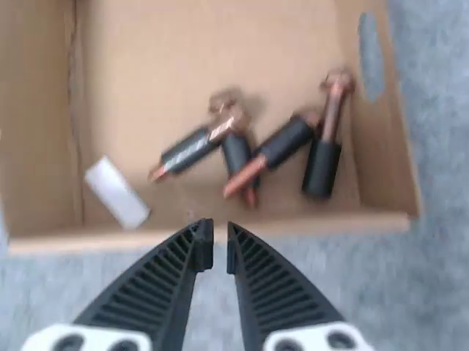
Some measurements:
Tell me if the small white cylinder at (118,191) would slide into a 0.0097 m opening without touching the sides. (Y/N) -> N
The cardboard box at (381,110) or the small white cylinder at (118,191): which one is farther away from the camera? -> small white cylinder
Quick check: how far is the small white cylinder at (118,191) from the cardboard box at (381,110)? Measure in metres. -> 0.167
